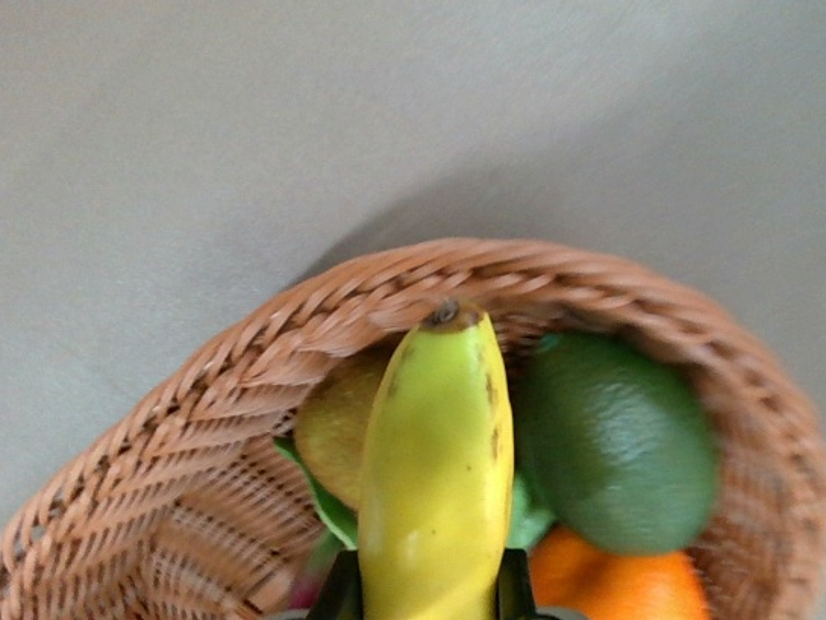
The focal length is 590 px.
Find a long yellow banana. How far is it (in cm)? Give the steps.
Location: (437, 469)
Opposite edges: (360, 510), (509, 518)
Apparent span = √((509 − 360)² + (518 − 510)²) = 149 px
Actual span ≈ 3.5 cm
Depth = focal length × actual span ÷ apparent span = 590 × 3.5 ÷ 149 = 13.9 cm
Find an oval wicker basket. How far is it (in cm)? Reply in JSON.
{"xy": [178, 526], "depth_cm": 24.9}
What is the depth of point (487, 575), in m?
0.14
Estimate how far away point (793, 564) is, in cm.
20.3
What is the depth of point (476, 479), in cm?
13.3
